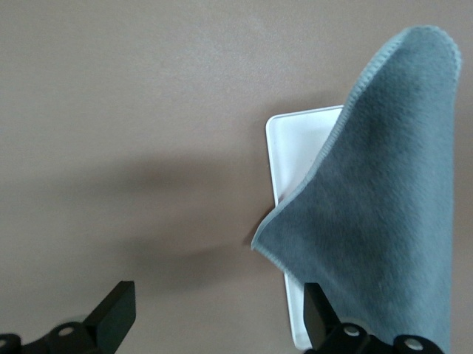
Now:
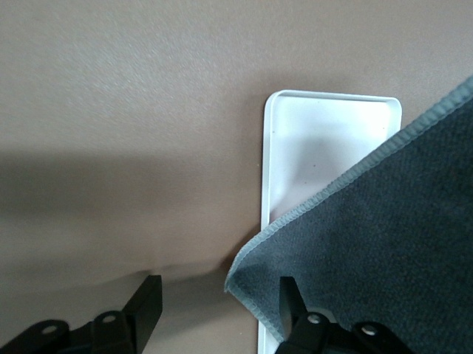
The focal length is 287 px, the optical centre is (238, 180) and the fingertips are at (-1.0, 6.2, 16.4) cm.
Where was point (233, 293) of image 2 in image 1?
[257, 249]
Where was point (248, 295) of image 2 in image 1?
[269, 251]
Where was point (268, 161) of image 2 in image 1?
[274, 162]
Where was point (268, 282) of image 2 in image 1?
[282, 241]
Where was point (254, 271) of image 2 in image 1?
[271, 234]
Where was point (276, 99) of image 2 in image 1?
[273, 121]
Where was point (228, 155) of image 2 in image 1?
[246, 163]
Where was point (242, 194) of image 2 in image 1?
[259, 186]
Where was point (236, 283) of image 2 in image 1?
[260, 244]
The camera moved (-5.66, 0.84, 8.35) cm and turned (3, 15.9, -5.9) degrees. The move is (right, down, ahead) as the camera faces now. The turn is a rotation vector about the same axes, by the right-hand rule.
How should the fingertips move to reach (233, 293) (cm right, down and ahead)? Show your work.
Match in image 1: (257, 249)
Lens distortion: small
Without the rotation = (257, 249) rotated by (-3, -15.9, 5.9) degrees = (168, 265)
Disparity in x = 168 - 233 = -65 px
Pixels from centre = 168 - 238 = -70 px
Depth = (focal length * move right - pixels from centre * move ahead) / disparity = (287 * (-5.66) - (-70) * 8.35) / (-65) = (-1624.42 - (-584.5)) / (-65) = -1039.92 / (-65) = 16.0 cm
Right of the camera = (x - centre x) * depth / focal length = (233 - 238) * 16.0 / 287 = -0.3 cm
Down from the camera = (y - centre y) * depth / focal length = (293 - 180) * 16.0 / 287 = 6.3 cm
Offset = (right, down, depth) - fingertips = (-0.3, 6.3, 16.0) - (-1.0, 6.2, 16.4) = (0.7, 0.1, -0.4) cm
If I closed now, would that point be between the fingertips? yes
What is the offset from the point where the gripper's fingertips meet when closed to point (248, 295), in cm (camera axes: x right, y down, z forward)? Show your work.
Match in image 1: (269, 251)
Lens distortion: small
Without the rotation = (269, 251) rotated by (-3, -15.9, 5.9) degrees = (180, 267)
Disparity in x = 180 - 248 = -68 px
Pixels from centre = 180 - 238 = -58 px
Depth = (focal length * move right - pixels from centre * move ahead) / disparity = (287 * (-5.66) - (-58) * 8.35) / (-68) = (-1624.42 - (-484.3)) / (-68) = -1140.12 / (-68) = 16.8 cm
Right of the camera = (x - centre x) * depth / focal length = (248 - 238) * 16.8 / 287 = 0.6 cm
Down from the camera = (y - centre y) * depth / focal length = (295 - 180) * 16.8 / 287 = 6.7 cm
Offset = (right, down, depth) - fingertips = (0.6, 6.7, 16.8) - (-1.0, 6.2, 16.4) = (1.6, 0.5, 0.4) cm
If I closed now, would that point be between the fingertips? yes
